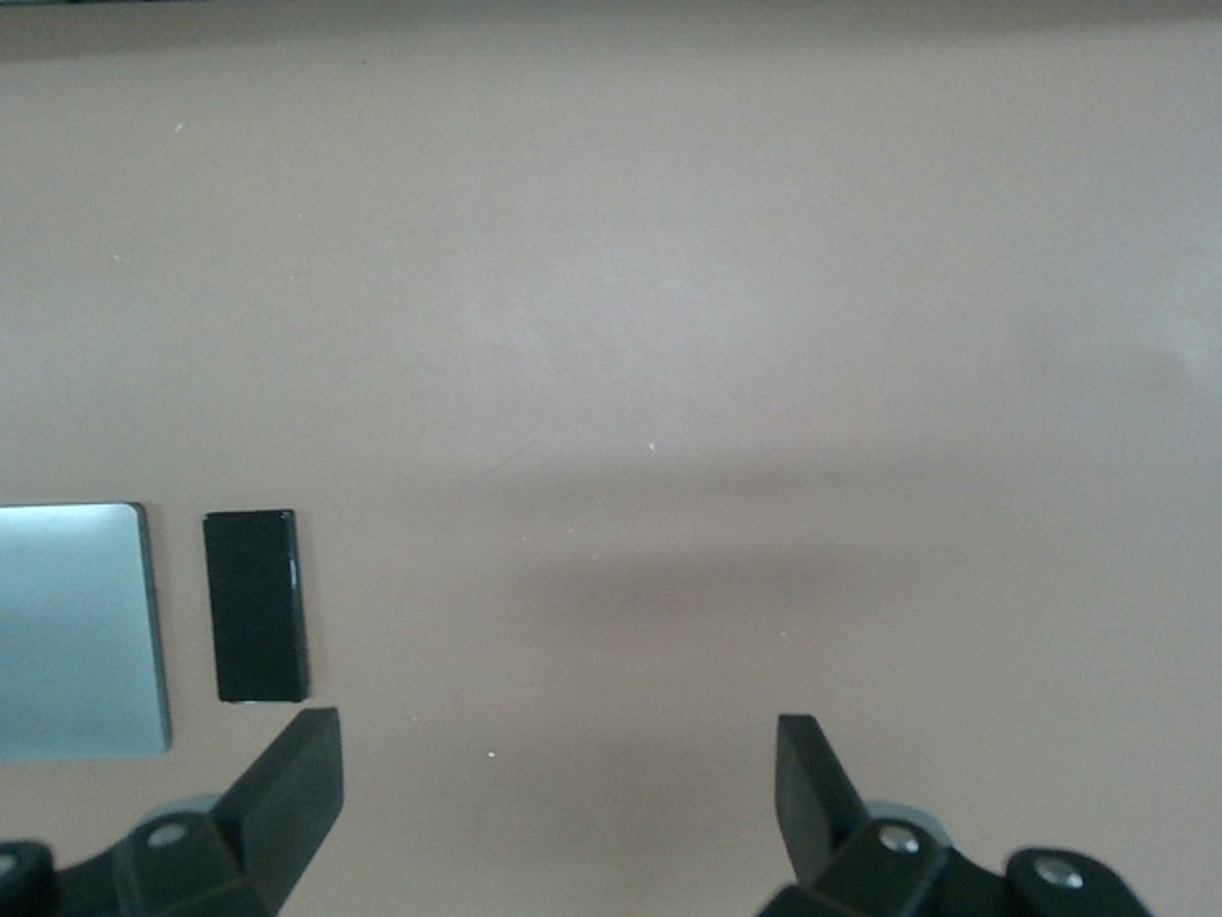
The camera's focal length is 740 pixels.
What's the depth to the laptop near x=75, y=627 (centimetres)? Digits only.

59.2

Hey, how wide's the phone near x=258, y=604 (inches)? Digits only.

2.9

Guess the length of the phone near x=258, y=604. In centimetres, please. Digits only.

15.5

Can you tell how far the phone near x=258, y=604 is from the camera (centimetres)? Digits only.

58.8

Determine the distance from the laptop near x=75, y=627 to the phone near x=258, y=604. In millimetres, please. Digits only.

153

